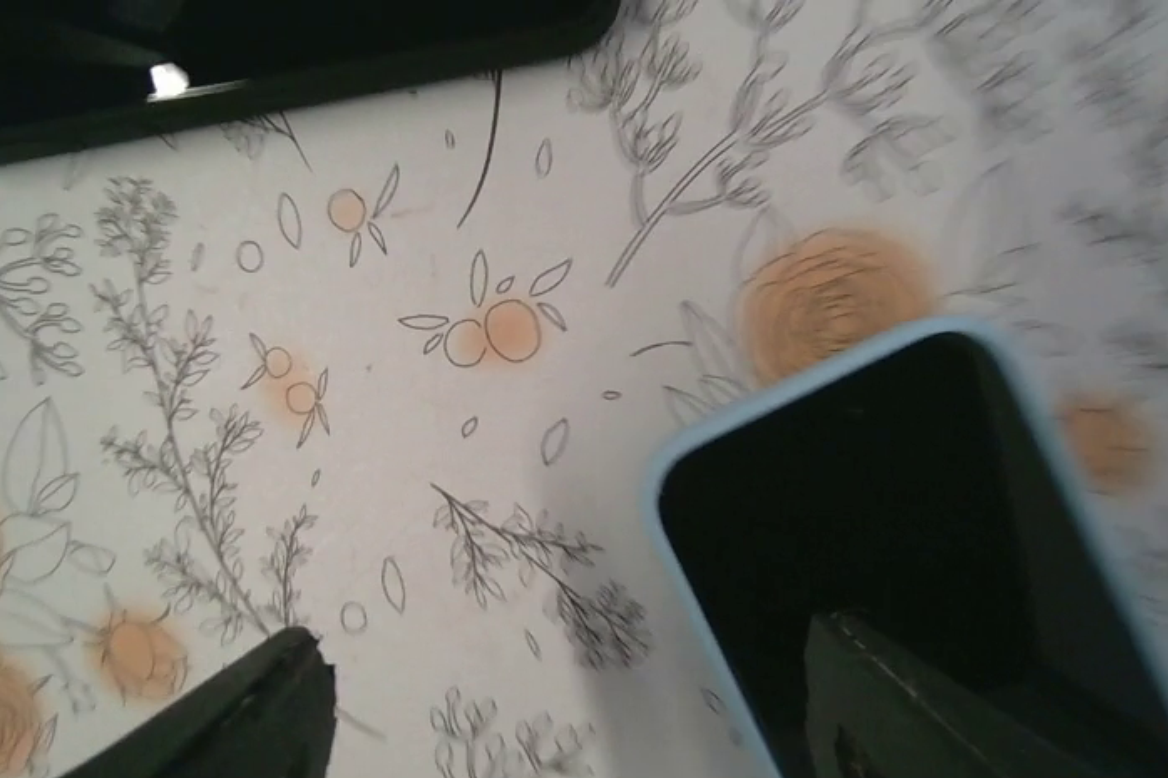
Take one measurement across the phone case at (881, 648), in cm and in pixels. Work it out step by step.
Physical size ≈ 7.3 cm
Edges: (741, 714), (1098, 546)
Apparent size = √((1098 - 741)² + (714 - 546)²) = 395 px
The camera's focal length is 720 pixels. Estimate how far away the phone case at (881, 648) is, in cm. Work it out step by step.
Depth = focal length · physical size / apparent size = 720 · 7.3 / 395 = 13.3 cm
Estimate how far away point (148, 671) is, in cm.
15.5
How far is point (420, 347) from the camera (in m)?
0.15
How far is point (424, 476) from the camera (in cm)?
14.9
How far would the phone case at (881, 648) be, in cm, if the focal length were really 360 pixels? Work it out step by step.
Depth = focal length · physical size / apparent size = 360 · 7.3 / 395 = 6.7 cm
